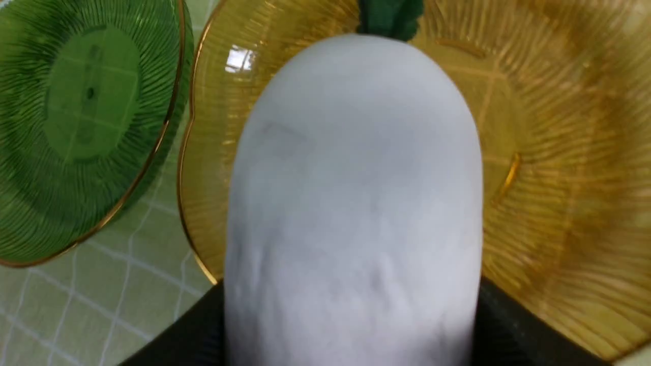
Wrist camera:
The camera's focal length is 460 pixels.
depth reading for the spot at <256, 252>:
8.6 cm
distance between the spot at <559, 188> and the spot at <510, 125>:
3.8 cm
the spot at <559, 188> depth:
21.0 cm
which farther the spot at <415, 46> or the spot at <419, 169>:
the spot at <415, 46>
